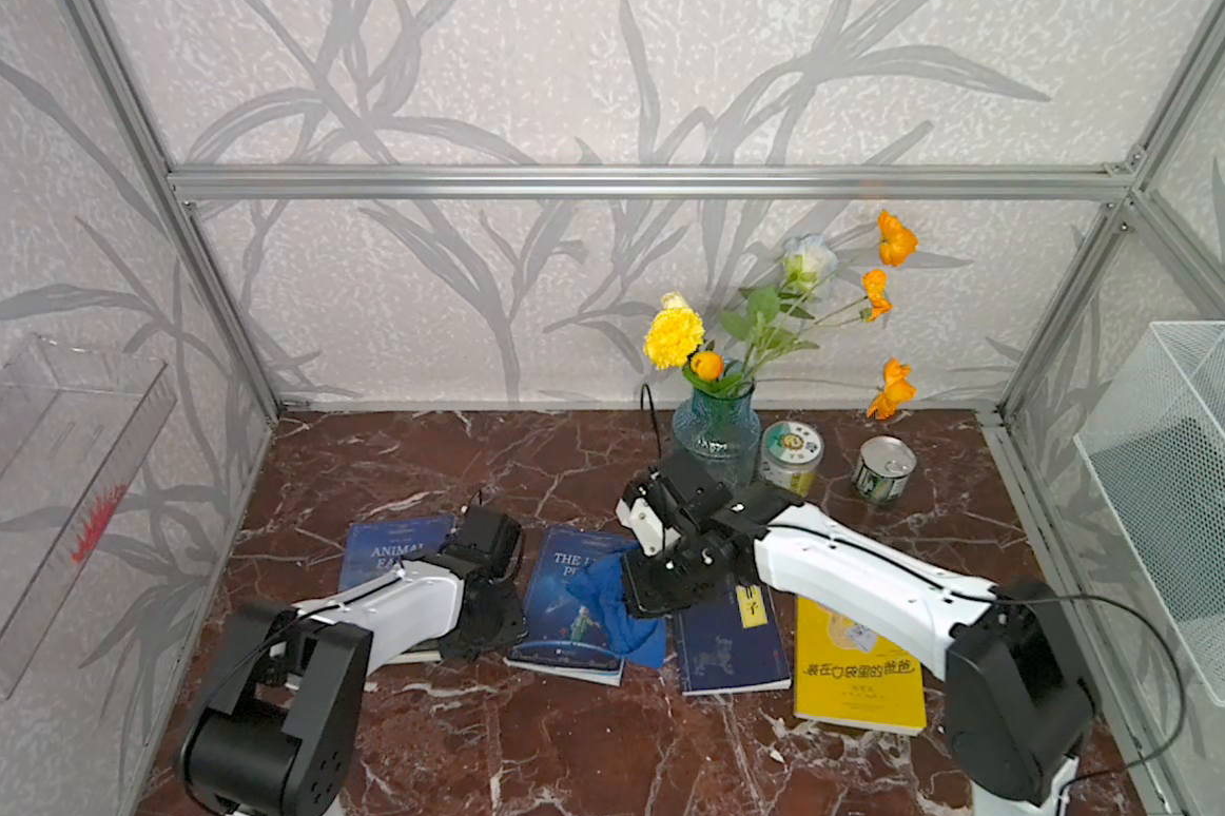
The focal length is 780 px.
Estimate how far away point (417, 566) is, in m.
0.689
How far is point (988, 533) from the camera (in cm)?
108.5
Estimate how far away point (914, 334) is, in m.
1.182
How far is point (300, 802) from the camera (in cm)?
47.1
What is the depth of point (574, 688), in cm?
93.9
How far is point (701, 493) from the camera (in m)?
0.721
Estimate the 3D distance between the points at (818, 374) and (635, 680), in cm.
59.1
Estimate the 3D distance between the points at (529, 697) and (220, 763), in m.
0.480
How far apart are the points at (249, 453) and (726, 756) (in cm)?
85.7
